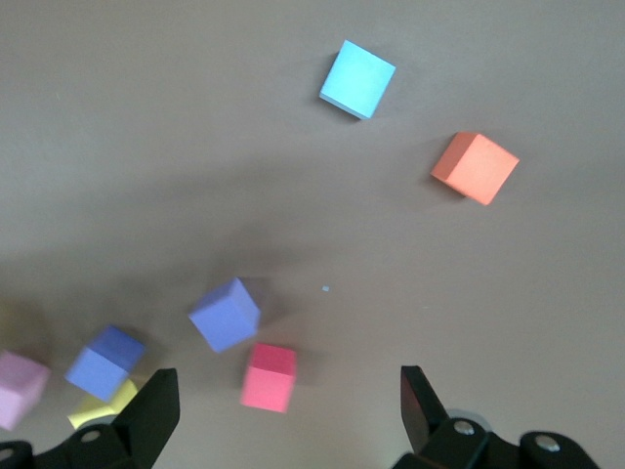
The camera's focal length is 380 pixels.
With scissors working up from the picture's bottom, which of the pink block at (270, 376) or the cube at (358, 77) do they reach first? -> the pink block
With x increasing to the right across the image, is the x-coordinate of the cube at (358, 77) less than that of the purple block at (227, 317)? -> no
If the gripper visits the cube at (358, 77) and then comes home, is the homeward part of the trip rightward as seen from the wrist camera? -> no
